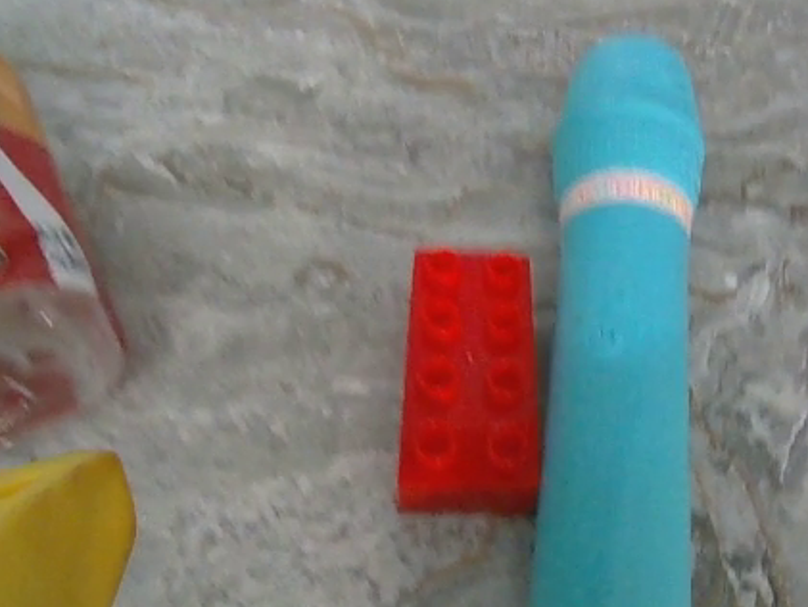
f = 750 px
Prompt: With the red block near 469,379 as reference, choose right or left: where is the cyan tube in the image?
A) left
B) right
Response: B

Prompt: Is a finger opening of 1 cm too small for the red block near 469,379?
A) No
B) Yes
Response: B

